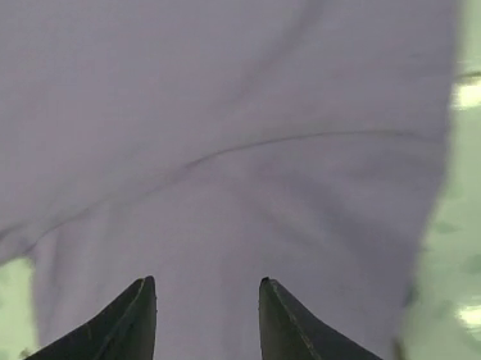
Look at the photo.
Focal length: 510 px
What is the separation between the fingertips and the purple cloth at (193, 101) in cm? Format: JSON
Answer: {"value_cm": 12.6}
